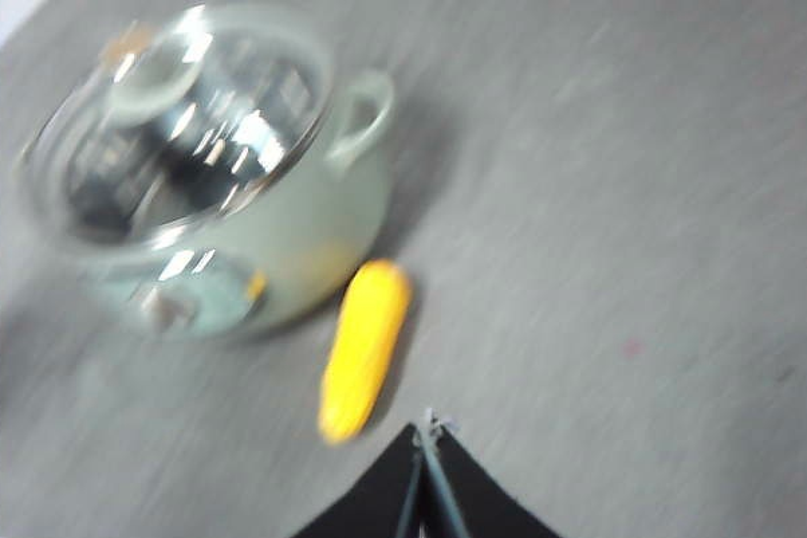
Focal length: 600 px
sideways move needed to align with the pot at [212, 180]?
Probably 17.9 centimetres to the left.

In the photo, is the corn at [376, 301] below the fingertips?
No.

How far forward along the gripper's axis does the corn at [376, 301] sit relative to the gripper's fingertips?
Roughly 28.5 centimetres ahead of the tips.

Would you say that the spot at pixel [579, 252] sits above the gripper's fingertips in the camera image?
Yes.

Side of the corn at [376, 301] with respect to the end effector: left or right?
That's left.

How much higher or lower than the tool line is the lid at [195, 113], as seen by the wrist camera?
Go 5.1 centimetres up.

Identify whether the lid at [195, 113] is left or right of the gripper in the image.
Looks like left.

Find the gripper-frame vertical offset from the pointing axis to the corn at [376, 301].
Move the gripper 6.9 centimetres down.

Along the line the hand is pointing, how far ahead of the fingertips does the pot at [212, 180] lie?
I'd say 39.5 centimetres.

